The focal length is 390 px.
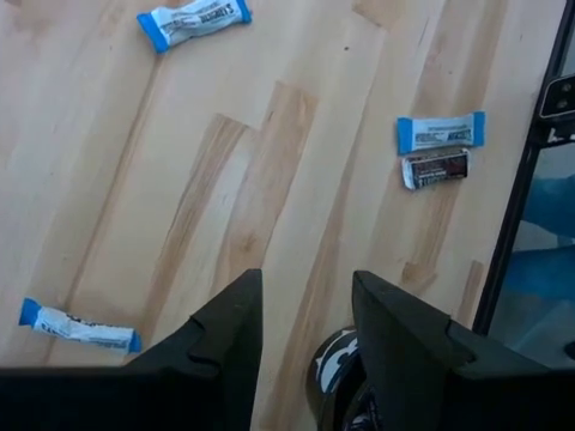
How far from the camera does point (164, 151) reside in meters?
0.322

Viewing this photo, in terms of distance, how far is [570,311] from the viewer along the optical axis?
60.47 inches

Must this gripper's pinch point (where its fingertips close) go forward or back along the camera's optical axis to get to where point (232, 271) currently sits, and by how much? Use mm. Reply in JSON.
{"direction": "forward", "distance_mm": 228}

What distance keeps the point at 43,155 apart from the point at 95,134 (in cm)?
4.2

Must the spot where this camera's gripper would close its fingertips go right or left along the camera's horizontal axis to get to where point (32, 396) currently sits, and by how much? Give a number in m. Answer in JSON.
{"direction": "left", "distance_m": 0.030}

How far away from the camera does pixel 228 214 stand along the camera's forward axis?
1.106ft

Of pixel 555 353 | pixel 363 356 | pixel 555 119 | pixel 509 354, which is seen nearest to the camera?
pixel 509 354

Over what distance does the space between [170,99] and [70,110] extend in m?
0.079

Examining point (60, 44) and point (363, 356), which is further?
point (60, 44)

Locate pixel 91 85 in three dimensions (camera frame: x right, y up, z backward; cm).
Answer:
(-15.8, 10.5, -30.6)

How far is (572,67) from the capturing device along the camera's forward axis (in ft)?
1.437

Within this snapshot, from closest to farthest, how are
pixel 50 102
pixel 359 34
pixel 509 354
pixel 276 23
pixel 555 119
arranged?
pixel 509 354, pixel 50 102, pixel 276 23, pixel 359 34, pixel 555 119

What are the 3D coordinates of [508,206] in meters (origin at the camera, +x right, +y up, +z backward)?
(0.235, 0.010, -0.419)

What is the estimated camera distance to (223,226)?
0.336 m

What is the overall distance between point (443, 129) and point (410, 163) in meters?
0.046

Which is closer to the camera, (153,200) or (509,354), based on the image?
(509,354)

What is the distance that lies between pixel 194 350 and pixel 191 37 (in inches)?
12.75

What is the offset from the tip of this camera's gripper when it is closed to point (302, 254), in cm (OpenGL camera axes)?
(0.7, -1.6, -24.6)

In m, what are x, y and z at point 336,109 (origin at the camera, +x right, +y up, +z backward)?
(0.045, 0.099, -0.364)

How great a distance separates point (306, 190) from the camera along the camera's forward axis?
35.6 centimetres

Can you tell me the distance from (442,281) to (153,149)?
0.305 meters

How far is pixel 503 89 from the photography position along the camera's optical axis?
0.417 metres

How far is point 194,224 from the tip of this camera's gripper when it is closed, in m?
0.236

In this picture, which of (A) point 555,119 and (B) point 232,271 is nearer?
(B) point 232,271

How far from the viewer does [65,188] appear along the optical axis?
0.987 ft

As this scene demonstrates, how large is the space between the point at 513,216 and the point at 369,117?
194 millimetres

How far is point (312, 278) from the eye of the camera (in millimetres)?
358
